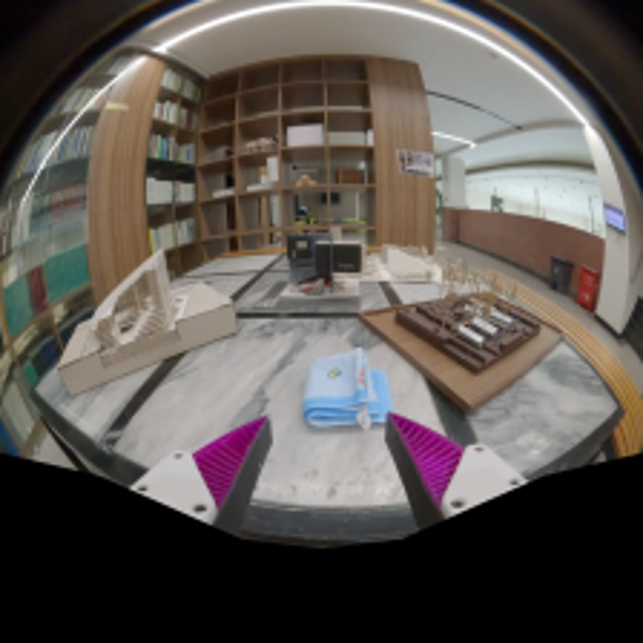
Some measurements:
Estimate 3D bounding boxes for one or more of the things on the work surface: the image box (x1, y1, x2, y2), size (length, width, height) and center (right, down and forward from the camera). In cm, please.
- folded blue towel: [304, 347, 393, 428]; [13.9, 11.8, 6.5]; [4.4, 11.1, 38.7] cm

